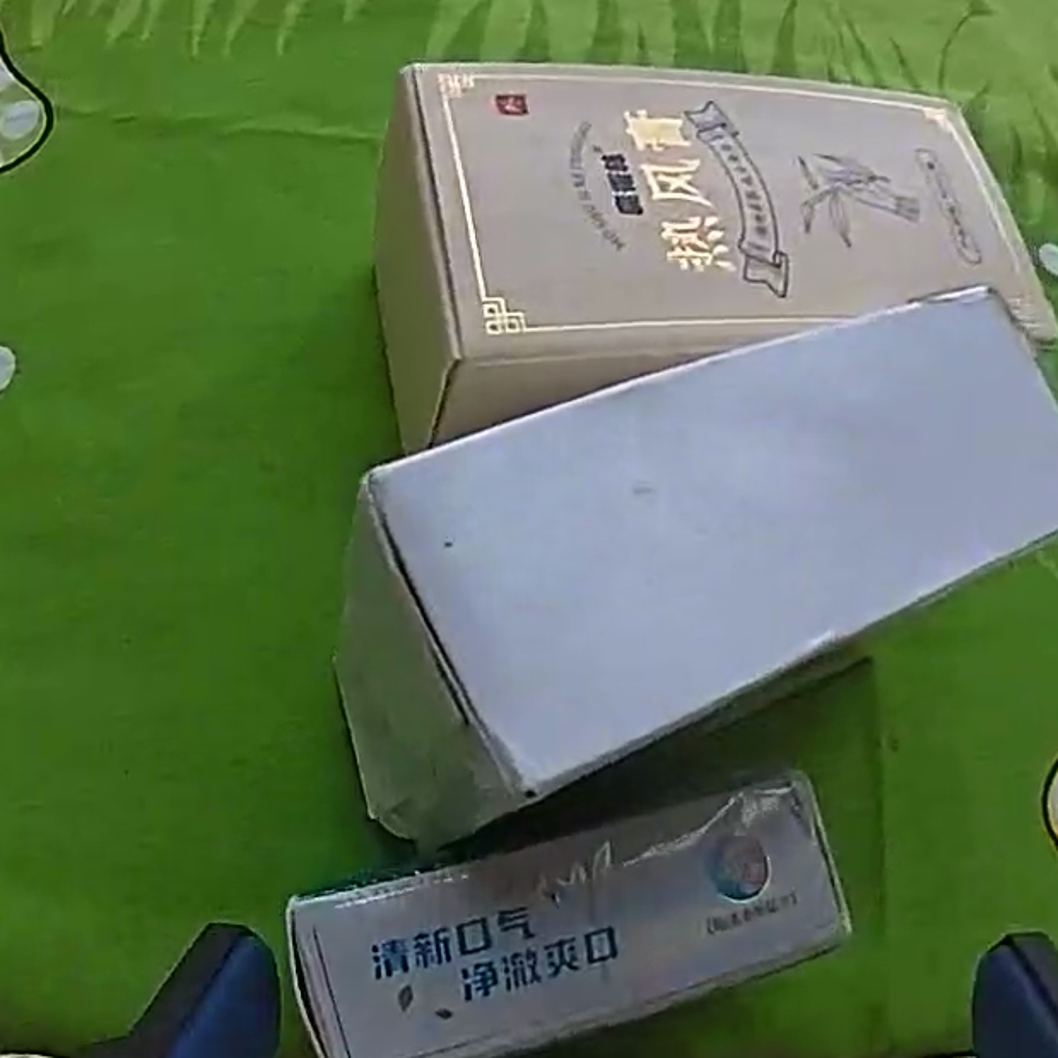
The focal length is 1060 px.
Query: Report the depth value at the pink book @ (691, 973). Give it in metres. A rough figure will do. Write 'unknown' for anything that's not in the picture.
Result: unknown
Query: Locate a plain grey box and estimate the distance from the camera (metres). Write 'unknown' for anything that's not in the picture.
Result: (710, 568), 0.10 m
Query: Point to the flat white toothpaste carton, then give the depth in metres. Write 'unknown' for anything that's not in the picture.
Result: (568, 956), 0.12 m
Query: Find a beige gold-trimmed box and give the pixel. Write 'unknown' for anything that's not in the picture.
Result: (691, 228)
